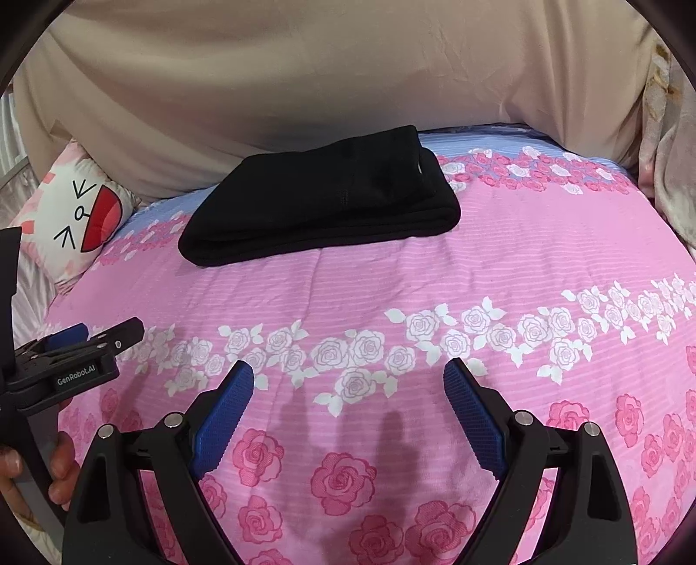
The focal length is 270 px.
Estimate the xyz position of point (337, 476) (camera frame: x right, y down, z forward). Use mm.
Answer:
(-7, 103, 127)

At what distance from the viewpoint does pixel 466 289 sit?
7.74 inches

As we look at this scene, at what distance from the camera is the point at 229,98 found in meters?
0.306

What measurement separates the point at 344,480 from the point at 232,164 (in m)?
0.551

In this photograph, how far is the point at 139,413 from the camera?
17.1 cm

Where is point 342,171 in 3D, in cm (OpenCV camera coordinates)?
(-0.8, -13.5, 27.7)

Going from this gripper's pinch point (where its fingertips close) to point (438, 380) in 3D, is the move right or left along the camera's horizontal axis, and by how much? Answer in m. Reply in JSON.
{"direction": "right", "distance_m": 0.053}

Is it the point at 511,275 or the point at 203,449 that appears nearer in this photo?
the point at 203,449

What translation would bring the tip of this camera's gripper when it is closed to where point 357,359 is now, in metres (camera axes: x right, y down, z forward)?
(0.004, 0.008, 0.048)

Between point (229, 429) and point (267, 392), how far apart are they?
89 mm

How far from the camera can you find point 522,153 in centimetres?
33.0

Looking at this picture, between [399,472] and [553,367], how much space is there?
11.8cm

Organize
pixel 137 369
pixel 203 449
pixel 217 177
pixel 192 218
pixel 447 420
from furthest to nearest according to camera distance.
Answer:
pixel 217 177, pixel 192 218, pixel 137 369, pixel 447 420, pixel 203 449

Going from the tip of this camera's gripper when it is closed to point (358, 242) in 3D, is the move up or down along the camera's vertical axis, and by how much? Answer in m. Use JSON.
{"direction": "up", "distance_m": 0.085}

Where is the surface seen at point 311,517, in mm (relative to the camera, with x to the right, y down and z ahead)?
(-21, 125, 110)

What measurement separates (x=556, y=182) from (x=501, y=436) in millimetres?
374

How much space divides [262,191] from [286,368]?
20.6cm

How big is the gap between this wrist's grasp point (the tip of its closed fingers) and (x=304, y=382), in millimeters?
59

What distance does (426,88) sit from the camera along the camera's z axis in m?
0.299

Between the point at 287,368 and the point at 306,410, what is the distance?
0.036 meters

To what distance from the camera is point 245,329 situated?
0.217 m

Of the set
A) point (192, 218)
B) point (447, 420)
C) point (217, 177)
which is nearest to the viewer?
point (447, 420)

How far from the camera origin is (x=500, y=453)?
0.197ft

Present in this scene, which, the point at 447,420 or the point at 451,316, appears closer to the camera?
the point at 447,420

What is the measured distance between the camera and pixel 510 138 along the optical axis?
36.6 cm

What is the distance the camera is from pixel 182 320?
24.2cm

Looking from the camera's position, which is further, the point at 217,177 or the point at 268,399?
the point at 217,177
